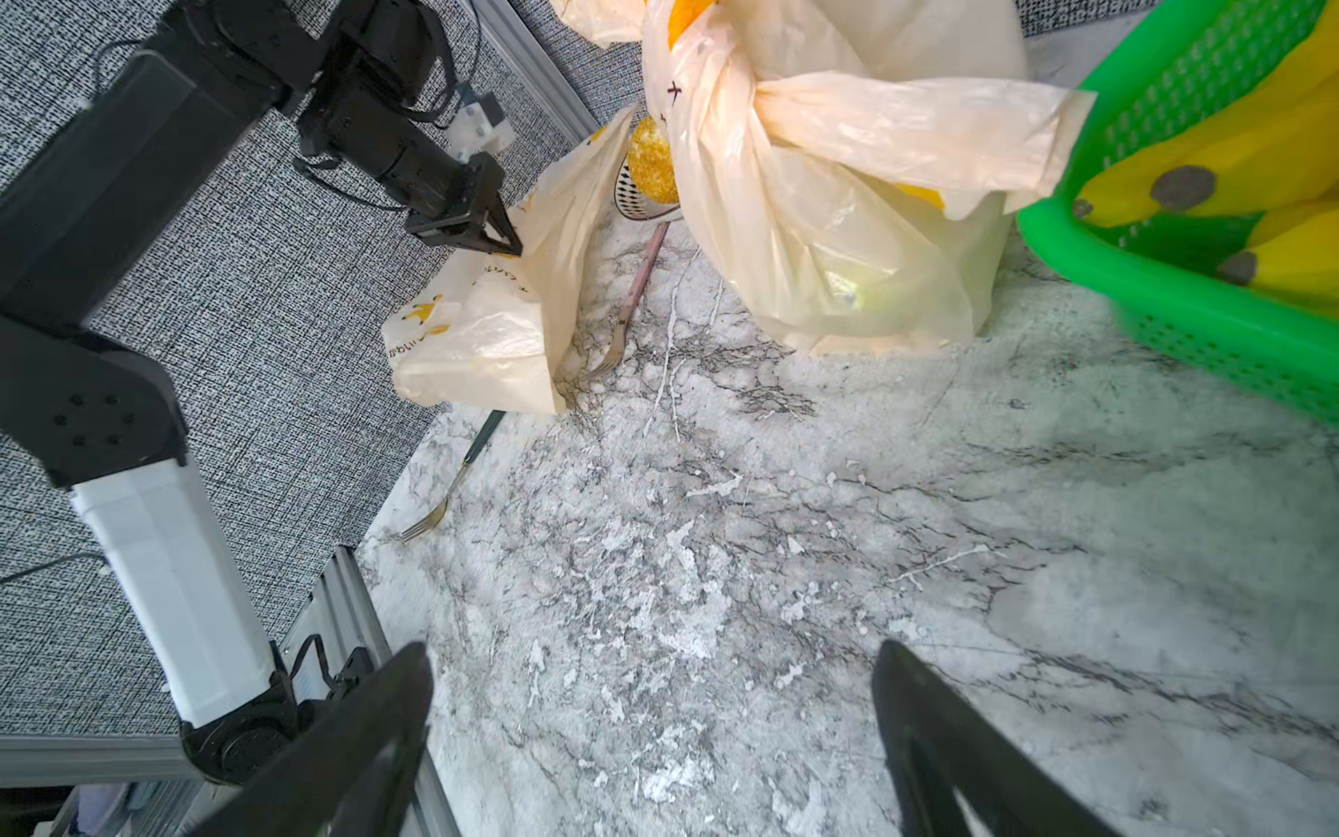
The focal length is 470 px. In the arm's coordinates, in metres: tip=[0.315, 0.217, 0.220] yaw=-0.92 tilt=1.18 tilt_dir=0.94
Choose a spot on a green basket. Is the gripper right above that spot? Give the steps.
Green basket: pixel (1206, 47)
Spot straight below the gripper: (894, 733)
Gap right in the picture ≈ 0.214 m
Gap up in the picture ≈ 0.229 m
Picture right, in the arm's axes = (cos(yaw), sin(yaw)) = (cos(-0.92), sin(-0.92)) = (0.606, -0.796)
Picture up, in the arm's axes = (-sin(yaw), cos(yaw)) = (0.796, 0.606)
Move = gap right · picture right + gap up · picture up = 0.214 · (0.606, -0.796) + 0.229 · (0.796, 0.606) = (0.312, -0.032) m
Goal = tip + move = (0.315, 0.217) + (0.312, -0.032) = (0.627, 0.185) m
Length of the move = √(0.312² + (-0.032)²) = 0.314 m
Lined up (within 0.02 m)? 0.314 ≥ 0.02, so no
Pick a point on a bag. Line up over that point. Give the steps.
Bag: pixel (853, 176)
Spot straight below the gripper: (894, 733)
Gap right in the picture ≈ 0.068 m (as if seen from straight overhead; perspective puts the point's pixel left of the landing spot)
Gap up in the picture ≈ 0.178 m
Picture right, in the arm's axes = (cos(yaw), sin(yaw)) = (cos(-0.92), sin(-0.92)) = (0.606, -0.796)
Picture up, in the arm's axes = (-sin(yaw), cos(yaw)) = (0.796, 0.606)
Move = gap right · picture right + gap up · picture up = 0.068 · (0.606, -0.796) + 0.178 · (0.796, 0.606) = (0.183, 0.054) m
Goal = tip + move = (0.315, 0.217) + (0.183, 0.054) = (0.498, 0.271) m
Length of the move = √(0.183² + 0.054²) = 0.191 m
Lined up before moving (within 0.02 m)? 0.191 ≥ 0.02, so no
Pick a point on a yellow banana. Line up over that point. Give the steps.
Yellow banana: pixel (1113, 201)
Spot straight below the gripper: (894, 733)
Gap right in the picture ≈ 0.150 m
Gap up in the picture ≈ 0.160 m
Picture right, in the arm's axes = (cos(yaw), sin(yaw)) = (cos(-0.92), sin(-0.92)) = (0.606, -0.796)
Picture up, in the arm's axes = (-sin(yaw), cos(yaw)) = (0.796, 0.606)
Move = gap right · picture right + gap up · picture up = 0.150 · (0.606, -0.796) + 0.160 · (0.796, 0.606) = (0.218, -0.022) m
Goal = tip + move = (0.315, 0.217) + (0.218, -0.022) = (0.533, 0.195) m
Length of the move = √(0.218² + (-0.022)²) = 0.219 m
Lined up before moving (within 0.02 m)? 0.219 ≥ 0.02, so no
